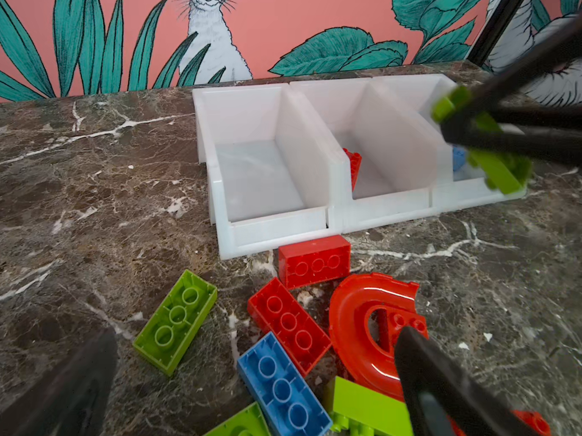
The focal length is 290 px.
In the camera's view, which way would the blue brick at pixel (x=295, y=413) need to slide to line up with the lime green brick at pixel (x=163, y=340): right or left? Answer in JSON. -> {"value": "left"}
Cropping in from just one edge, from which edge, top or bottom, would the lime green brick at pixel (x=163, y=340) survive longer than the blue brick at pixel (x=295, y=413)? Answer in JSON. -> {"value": "bottom"}
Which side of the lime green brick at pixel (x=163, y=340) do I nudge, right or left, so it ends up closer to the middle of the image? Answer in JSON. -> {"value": "left"}
